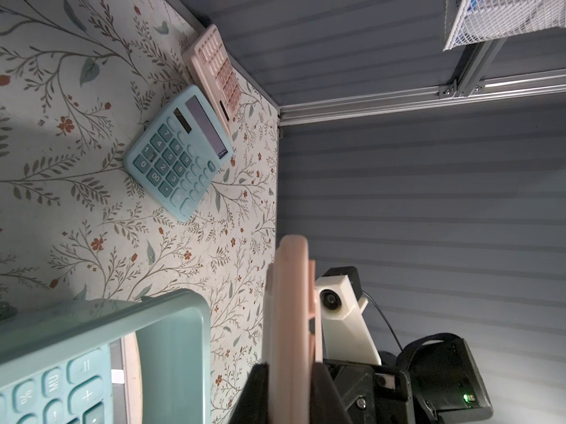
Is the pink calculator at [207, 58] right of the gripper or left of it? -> left
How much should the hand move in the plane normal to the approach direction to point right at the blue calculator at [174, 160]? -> left 14.8 cm, then up 0.9 cm
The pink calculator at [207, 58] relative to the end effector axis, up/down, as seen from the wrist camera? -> up 12.8 cm
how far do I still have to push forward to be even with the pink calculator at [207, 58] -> approximately 39.6 cm
